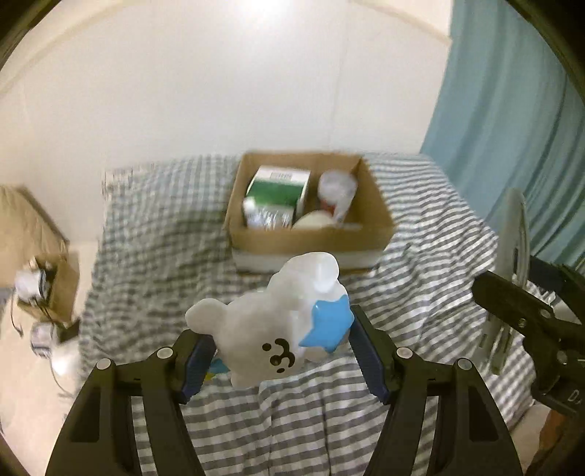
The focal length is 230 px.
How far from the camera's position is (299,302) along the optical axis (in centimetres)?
8.5

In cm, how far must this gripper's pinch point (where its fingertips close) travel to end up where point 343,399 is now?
15.6

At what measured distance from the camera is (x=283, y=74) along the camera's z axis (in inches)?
14.20

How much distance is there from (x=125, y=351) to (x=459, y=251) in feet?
2.034

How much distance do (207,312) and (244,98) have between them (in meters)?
0.456

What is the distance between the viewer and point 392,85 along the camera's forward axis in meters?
0.400

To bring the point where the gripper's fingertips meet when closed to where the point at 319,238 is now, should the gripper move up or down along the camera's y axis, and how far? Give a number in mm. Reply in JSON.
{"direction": "up", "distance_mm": 49}

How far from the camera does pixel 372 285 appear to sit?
1.090 feet

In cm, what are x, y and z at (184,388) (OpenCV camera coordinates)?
(-3.4, 4.7, 6.1)

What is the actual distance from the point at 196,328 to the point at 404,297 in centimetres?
31.4

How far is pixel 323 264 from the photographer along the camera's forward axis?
95mm

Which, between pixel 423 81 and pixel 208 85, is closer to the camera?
pixel 208 85

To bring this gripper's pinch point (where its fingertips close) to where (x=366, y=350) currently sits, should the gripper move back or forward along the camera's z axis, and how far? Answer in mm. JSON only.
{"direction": "back", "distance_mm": 47}

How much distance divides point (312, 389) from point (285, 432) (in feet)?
0.199

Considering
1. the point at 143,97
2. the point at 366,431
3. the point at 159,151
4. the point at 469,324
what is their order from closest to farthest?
the point at 366,431 < the point at 469,324 < the point at 143,97 < the point at 159,151

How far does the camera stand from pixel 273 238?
0.262 meters

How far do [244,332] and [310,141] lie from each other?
51.9 cm

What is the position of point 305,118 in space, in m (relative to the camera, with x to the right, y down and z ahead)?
(0.048, -0.302, 0.453)

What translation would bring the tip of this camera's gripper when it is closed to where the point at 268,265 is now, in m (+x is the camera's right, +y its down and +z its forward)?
(-0.021, -0.014, 0.177)

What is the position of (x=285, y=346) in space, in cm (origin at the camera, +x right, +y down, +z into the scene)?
(0.0, 3.8, 8.3)

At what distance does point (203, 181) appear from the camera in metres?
0.386

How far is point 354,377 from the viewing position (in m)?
0.219

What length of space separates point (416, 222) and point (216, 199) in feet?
1.333

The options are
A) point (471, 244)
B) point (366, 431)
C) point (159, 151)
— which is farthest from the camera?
point (159, 151)

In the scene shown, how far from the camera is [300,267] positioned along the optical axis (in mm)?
95

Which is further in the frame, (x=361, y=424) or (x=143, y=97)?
(x=143, y=97)

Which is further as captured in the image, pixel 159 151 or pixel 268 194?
pixel 159 151
